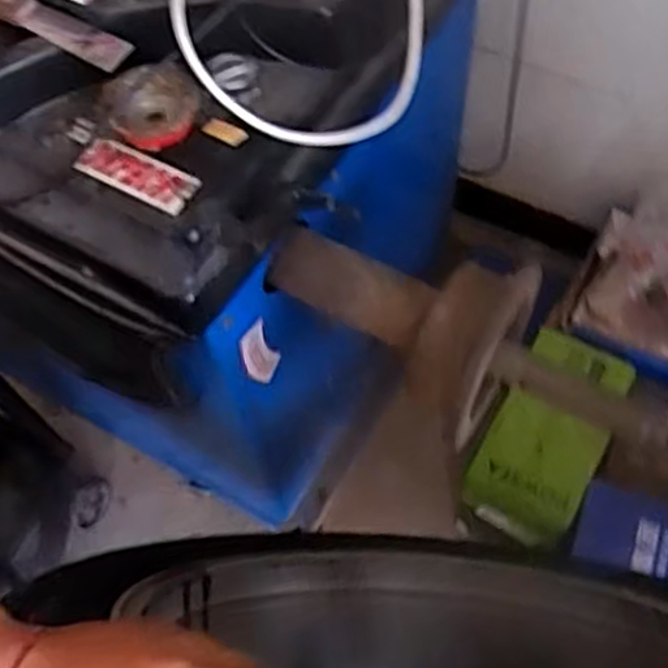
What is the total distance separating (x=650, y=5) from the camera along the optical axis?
994 millimetres

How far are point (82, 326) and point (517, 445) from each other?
537mm

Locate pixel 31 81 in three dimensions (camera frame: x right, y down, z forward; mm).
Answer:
(-238, -206, 680)

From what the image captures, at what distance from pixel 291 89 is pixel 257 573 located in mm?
462

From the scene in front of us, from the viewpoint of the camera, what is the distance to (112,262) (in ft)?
2.22

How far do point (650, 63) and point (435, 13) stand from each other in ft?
1.40

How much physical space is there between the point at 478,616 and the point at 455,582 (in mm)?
46

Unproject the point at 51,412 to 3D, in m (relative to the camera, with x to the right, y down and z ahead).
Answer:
(-0.417, 0.109, 1.337)

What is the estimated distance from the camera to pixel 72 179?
0.68 m

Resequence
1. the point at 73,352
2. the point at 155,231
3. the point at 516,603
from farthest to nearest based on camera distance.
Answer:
the point at 73,352, the point at 516,603, the point at 155,231

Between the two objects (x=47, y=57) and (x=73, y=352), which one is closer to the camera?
(x=47, y=57)

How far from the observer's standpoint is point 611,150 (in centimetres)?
118.6

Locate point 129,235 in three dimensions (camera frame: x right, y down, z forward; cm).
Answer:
(-15.5, -8.0, 66.2)

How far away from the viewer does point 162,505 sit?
1357 mm

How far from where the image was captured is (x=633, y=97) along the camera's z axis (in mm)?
1111

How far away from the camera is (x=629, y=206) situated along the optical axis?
1.23m

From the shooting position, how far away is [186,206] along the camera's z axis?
0.66 meters

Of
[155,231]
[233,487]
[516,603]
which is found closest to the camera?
[155,231]

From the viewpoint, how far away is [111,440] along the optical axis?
4.436ft

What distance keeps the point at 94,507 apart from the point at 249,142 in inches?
30.01

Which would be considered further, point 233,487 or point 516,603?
point 233,487

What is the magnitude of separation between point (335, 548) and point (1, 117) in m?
0.53
